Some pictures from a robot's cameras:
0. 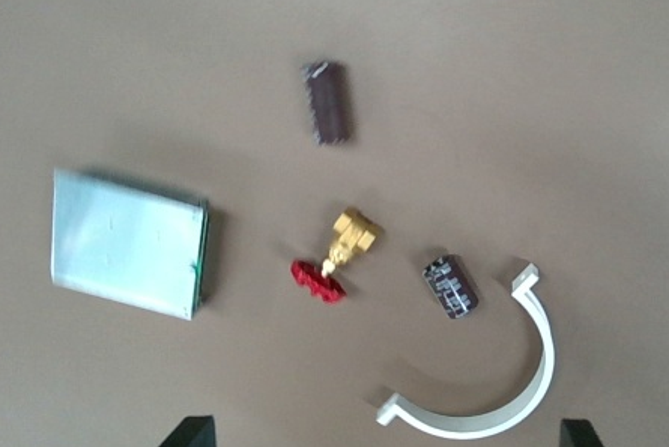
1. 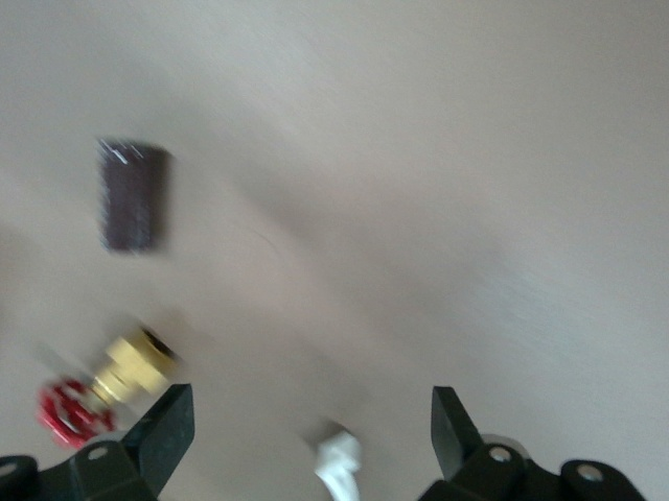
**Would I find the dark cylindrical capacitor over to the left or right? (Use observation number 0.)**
Right

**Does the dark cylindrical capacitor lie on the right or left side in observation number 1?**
Left

